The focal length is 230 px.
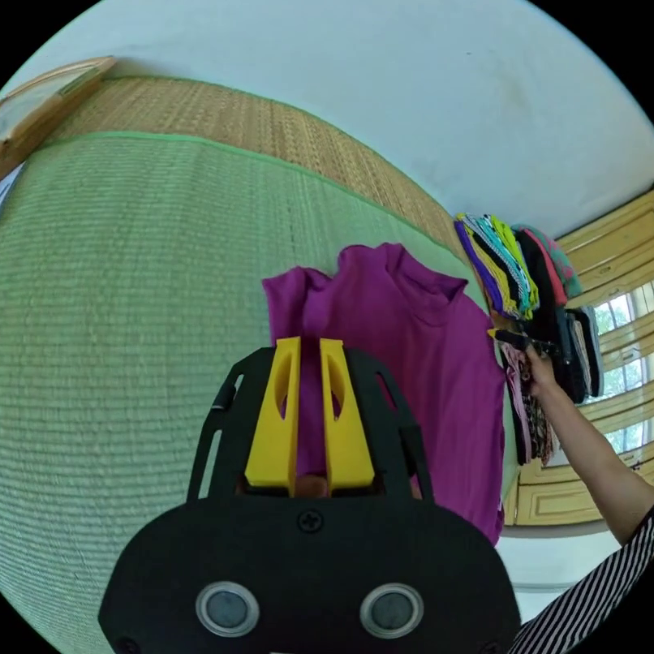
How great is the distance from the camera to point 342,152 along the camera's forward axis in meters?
0.404

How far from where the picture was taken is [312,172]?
0.316 metres

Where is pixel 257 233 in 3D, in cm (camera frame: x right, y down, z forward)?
(-7.0, -9.7, 22.0)

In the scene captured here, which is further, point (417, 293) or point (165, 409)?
point (417, 293)

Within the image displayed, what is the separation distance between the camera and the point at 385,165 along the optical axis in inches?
20.50

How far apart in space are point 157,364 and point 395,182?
611 millimetres

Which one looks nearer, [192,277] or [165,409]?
[165,409]

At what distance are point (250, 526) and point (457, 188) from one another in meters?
0.927

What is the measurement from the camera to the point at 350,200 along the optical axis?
0.345m

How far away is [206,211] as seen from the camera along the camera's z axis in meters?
0.193

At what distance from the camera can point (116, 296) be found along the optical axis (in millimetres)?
127

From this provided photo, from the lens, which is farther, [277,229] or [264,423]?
[277,229]

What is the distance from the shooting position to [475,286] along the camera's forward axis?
0.613 metres

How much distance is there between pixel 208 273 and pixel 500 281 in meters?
0.781

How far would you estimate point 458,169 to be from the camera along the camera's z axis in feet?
1.844

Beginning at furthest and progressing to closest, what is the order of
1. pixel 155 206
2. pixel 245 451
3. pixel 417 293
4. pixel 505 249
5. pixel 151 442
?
pixel 505 249 > pixel 417 293 > pixel 155 206 > pixel 151 442 > pixel 245 451

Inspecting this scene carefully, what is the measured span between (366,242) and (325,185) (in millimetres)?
110

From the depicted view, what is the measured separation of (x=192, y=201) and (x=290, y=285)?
13.5cm

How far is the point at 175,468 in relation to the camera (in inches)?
4.56

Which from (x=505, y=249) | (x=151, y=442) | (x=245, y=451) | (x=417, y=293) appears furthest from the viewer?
(x=505, y=249)

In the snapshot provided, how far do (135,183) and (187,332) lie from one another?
173mm

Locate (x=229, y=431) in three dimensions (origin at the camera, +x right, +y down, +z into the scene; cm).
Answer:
(-3.3, 3.5, 6.9)

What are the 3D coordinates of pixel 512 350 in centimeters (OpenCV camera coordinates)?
(58.7, 5.9, 58.6)
